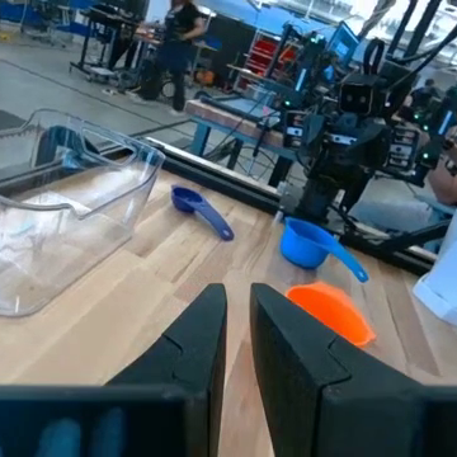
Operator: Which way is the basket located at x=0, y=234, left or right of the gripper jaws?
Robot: left
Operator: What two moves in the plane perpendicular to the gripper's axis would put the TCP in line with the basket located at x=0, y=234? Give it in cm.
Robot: 15.9 centimetres to the left, then 4.7 centimetres down
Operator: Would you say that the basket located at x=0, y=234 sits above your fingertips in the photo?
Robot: yes
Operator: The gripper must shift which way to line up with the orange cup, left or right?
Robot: right
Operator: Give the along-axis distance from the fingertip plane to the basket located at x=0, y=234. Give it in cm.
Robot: about 18.1 centimetres
